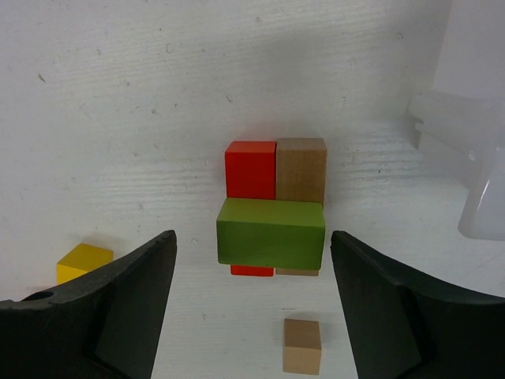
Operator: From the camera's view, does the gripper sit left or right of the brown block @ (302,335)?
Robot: left
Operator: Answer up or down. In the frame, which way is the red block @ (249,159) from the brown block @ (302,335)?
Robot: up
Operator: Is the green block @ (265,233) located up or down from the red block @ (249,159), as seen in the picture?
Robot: down
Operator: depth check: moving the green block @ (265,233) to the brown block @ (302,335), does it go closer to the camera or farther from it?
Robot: farther
